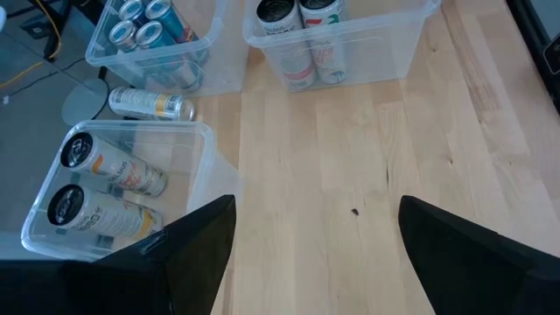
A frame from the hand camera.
> What horizontal-and-vertical displacement aligns the gripper with the soda can at column 84, row 210?
I'd say 10 in left and 5 in down.
> What's the forward offset of the soda can at column 84, row 210 from the fingertips along the tool axis?
8 in or so.
